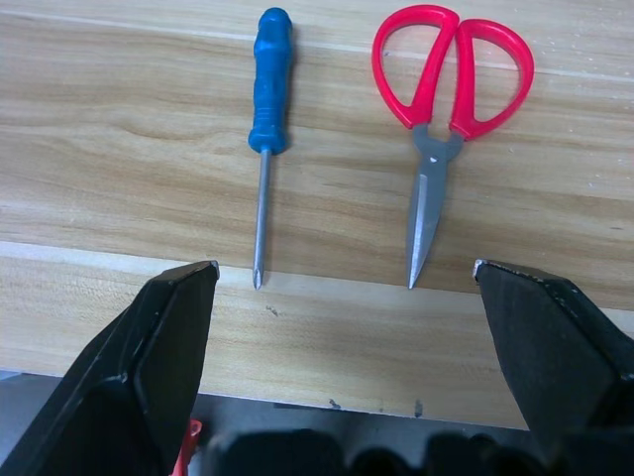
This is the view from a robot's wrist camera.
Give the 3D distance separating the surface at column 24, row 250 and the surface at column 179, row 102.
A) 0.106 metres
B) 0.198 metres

A

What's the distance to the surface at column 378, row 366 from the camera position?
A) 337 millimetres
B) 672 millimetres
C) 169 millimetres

C

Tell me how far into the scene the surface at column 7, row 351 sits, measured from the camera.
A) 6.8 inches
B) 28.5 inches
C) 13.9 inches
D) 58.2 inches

A

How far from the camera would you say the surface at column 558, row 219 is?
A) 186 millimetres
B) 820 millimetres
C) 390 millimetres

A

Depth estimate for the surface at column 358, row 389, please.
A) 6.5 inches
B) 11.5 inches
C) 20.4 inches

A

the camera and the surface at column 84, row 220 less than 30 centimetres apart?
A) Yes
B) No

A

